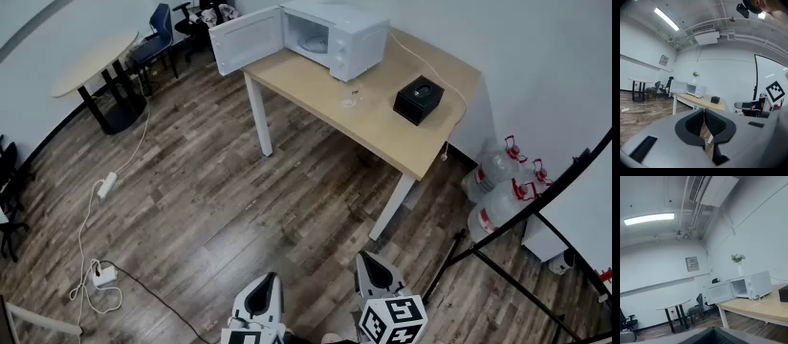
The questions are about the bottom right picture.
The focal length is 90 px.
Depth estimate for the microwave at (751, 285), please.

731mm

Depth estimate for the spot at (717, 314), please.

2429mm

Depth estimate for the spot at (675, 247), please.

3558mm

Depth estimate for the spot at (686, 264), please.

3449mm

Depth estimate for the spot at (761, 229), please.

1438mm

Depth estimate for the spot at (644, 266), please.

2974mm

